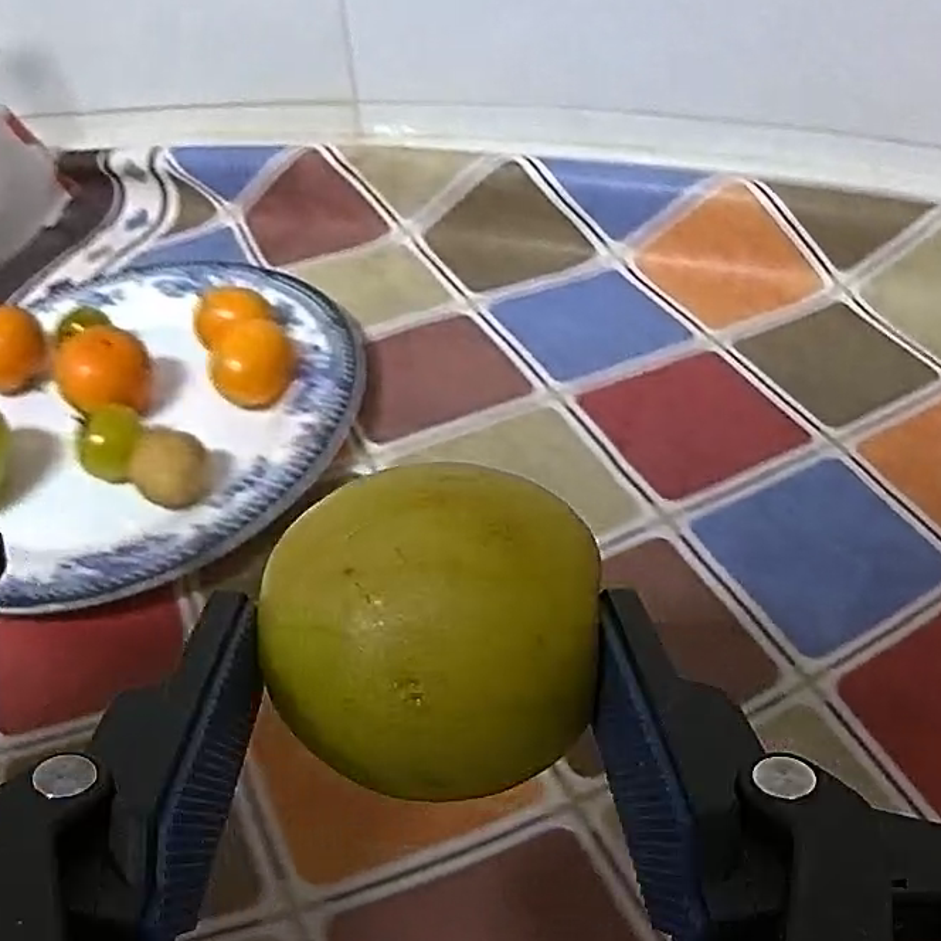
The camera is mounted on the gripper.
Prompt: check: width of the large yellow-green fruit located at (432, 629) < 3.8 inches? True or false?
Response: True.

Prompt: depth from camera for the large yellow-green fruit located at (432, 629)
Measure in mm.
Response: 100 millimetres.

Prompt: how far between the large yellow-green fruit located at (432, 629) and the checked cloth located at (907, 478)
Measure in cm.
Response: 24.9 centimetres.

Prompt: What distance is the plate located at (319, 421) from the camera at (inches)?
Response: 12.6 inches.

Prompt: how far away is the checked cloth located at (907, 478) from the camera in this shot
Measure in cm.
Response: 27.9 centimetres.

